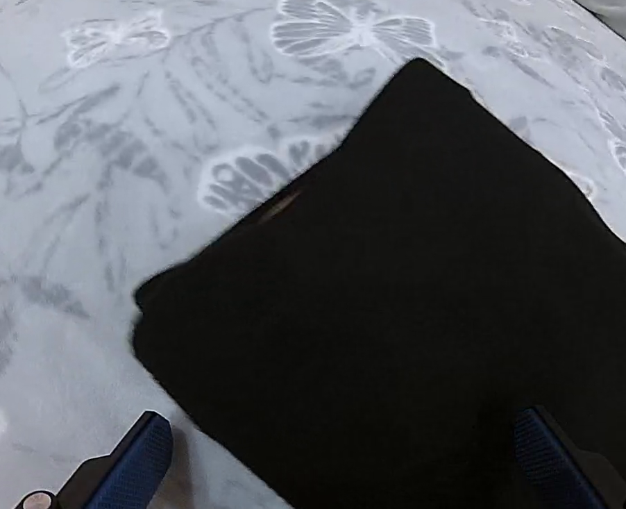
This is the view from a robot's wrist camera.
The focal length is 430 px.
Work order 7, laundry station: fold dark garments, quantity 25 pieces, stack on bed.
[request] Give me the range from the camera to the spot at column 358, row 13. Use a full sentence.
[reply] From the lens, the spot at column 358, row 13 is about 27.8 centimetres away.
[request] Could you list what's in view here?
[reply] folded dark cloth, patterned fabric, two gripper fingers
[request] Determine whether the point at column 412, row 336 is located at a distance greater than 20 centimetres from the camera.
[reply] nope
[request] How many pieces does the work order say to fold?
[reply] 25 pieces
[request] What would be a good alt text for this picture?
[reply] A folded piece of dark cloth lies on pale fabric printed with butterflies and leaves, with gripper fingers at the bottom edge.
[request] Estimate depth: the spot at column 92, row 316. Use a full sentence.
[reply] The distance between the lens and the spot at column 92, row 316 is 12.7 centimetres.
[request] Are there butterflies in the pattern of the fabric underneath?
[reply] yes, white-outlined ones
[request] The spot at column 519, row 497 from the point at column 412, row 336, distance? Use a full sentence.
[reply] From the spot at column 519, row 497 to the point at column 412, row 336 it is 6.6 centimetres.
